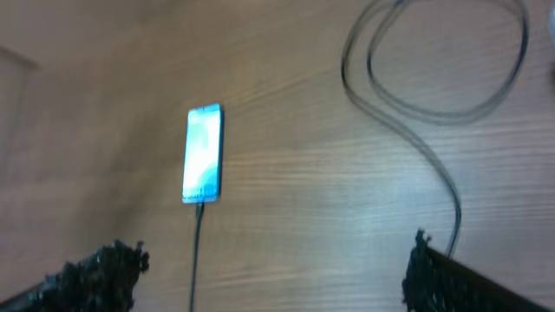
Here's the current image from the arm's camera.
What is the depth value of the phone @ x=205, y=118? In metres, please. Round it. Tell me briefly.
From the lens, the phone @ x=205, y=118 is about 0.50 m away.
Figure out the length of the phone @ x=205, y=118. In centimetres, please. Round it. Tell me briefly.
Taking its longest dimension, the phone @ x=205, y=118 measures about 17 cm.
